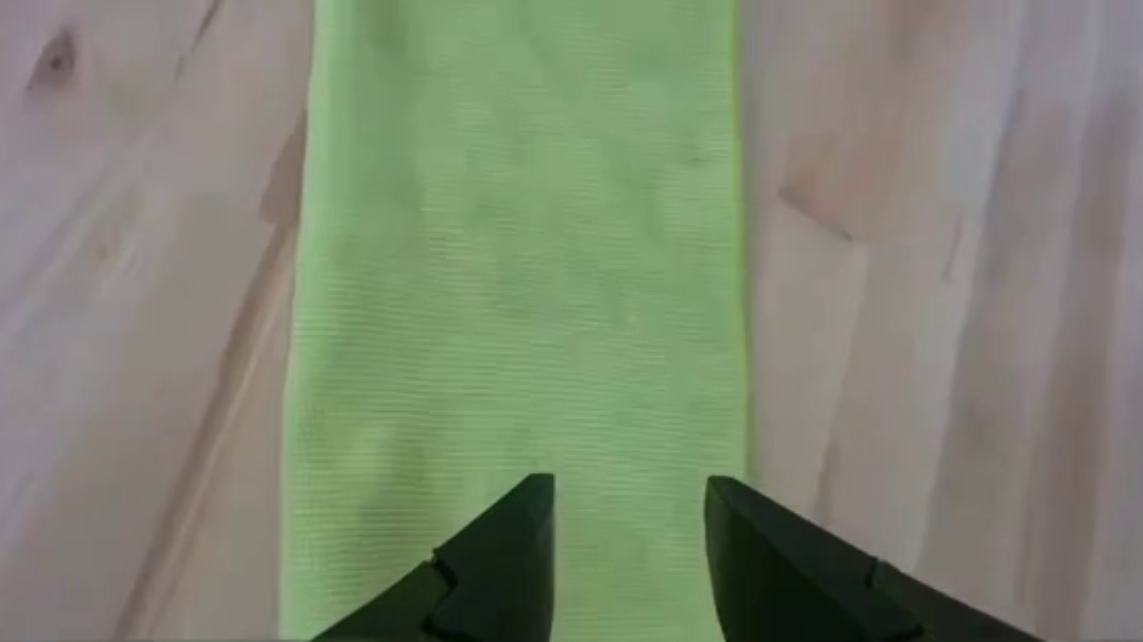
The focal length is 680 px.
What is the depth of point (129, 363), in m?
0.18
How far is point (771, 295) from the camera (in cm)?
23.7
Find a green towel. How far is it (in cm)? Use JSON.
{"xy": [518, 329], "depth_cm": 20.9}
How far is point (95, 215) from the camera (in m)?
0.18
